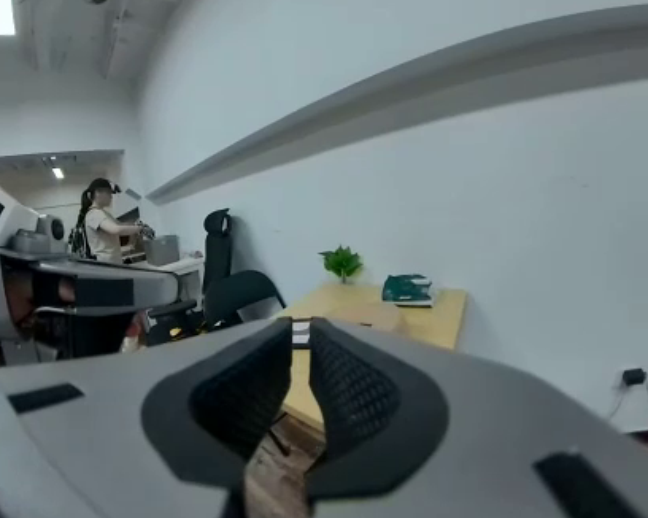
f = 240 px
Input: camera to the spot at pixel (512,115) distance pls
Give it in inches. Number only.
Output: 21.4
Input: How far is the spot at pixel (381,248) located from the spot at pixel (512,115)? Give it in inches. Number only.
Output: 25.7
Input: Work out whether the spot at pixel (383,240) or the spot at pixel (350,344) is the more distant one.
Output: spot at pixel (383,240)
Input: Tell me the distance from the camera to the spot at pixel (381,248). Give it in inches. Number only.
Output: 37.9
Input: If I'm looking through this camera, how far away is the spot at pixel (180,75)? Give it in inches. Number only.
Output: 51.6
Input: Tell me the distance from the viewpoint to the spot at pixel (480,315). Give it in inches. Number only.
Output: 31.7
